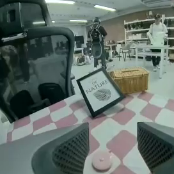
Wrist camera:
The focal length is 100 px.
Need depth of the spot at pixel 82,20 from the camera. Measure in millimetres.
About 4921 millimetres.

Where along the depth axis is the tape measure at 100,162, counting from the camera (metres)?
About 0.201 metres.

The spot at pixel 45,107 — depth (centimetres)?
About 49.7 centimetres.

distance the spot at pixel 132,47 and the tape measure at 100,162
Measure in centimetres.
About 452.0 centimetres.

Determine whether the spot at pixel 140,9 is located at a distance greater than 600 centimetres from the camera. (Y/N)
N.

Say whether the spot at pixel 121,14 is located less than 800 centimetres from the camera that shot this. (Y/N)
Y.

